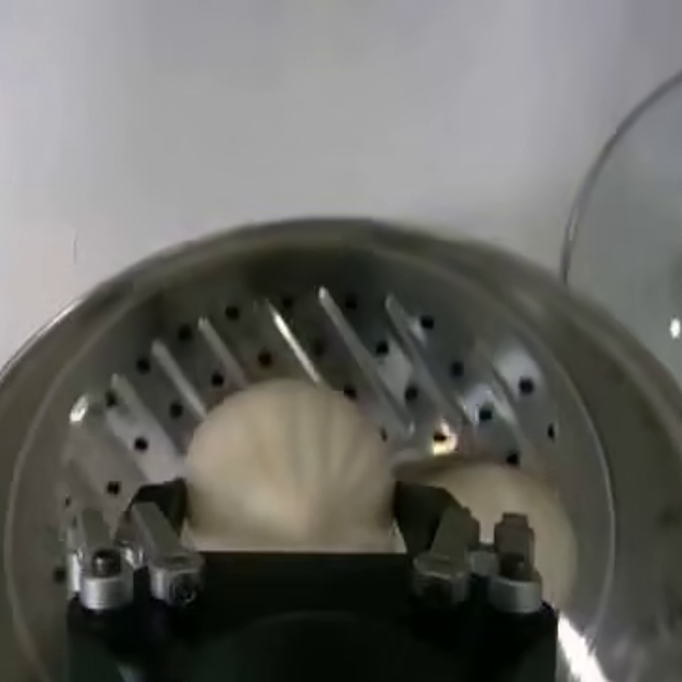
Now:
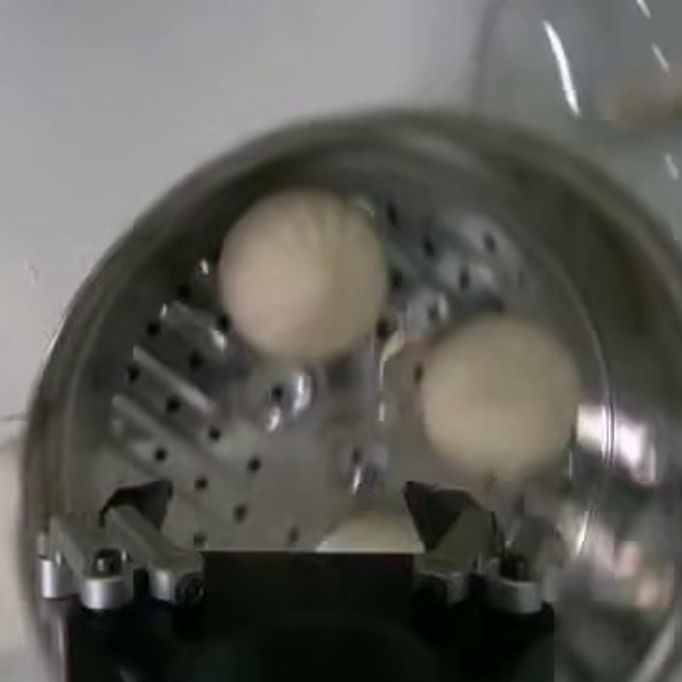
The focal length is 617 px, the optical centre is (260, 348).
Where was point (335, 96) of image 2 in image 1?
[426, 163]
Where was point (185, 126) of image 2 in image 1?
[260, 147]
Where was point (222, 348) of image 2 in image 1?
[196, 401]
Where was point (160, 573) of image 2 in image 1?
on the gripper
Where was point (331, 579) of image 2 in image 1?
on the gripper
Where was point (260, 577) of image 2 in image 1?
on the gripper
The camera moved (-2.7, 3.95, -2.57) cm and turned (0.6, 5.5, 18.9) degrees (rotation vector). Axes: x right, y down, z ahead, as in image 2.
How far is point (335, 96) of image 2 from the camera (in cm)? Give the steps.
In image 1: (426, 163)
Lens distortion: small
Corrected for the turn = (426, 163) rotated by (-0.6, -5.5, -18.9) degrees = (299, 139)
Disparity in y = 139 − 96 = 43 px
Pixels from centre = 139 − 348 = -209 px
Depth = (focal length × move down − pixels from centre × move ahead) / disparity = (617 × 3.95 − (-209) × (-2.57)) / 43 = (2437.15 − 537.13) / 43 = 1900.02 / 43 = 44.2 cm
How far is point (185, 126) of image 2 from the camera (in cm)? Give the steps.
In image 1: (260, 147)
Lens distortion: small
Corrected for the turn = (260, 147) rotated by (-0.6, -5.5, -18.9) degrees = (137, 173)
Disparity in x = 137 − 185 = -48 px
Pixels from centre = 137 − 260 = -123 px
Depth = (focal length × move right − pixels from centre × move ahead) / disparity = (617 × (-2.7) − (-123) × (-2.57)) / (-48) = (-1665.9 − 316.11) / (-48) = -1982.01 / (-48) = 41.3 cm
